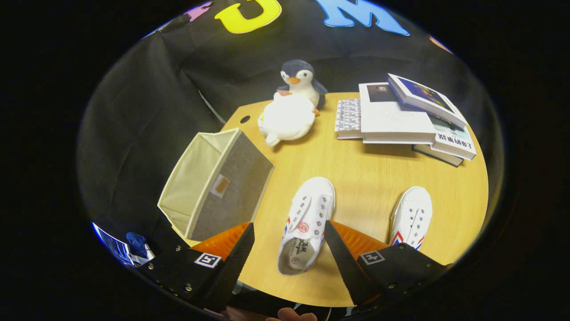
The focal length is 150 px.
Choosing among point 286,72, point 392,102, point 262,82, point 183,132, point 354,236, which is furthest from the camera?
point 183,132

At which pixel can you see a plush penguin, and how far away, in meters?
(297, 80), 0.354 meters

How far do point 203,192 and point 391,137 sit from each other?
0.370 metres

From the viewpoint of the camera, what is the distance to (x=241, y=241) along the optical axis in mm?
98

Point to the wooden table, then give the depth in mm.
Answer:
(369, 174), 297 mm

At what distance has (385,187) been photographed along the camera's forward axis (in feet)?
0.878

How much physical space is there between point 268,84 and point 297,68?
0.350m

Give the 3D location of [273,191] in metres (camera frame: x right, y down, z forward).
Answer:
(-0.042, 0.073, 0.362)

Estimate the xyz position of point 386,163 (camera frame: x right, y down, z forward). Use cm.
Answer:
(22.9, -0.8, 29.4)

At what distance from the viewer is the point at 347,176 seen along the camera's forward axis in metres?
0.316

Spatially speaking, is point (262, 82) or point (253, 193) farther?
point (262, 82)

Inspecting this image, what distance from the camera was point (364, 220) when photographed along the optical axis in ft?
0.820

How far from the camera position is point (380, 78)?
37.0 centimetres

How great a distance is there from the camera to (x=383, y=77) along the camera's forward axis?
36.0cm

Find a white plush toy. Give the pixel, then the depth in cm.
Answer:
(286, 117), 36.3 cm

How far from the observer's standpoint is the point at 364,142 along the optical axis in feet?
0.938

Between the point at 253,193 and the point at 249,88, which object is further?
the point at 249,88

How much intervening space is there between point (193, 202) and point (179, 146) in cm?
67.2

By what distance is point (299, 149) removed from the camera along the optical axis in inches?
16.14

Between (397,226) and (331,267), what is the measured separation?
158 millimetres

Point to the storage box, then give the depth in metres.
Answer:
[218,185], 0.236 metres
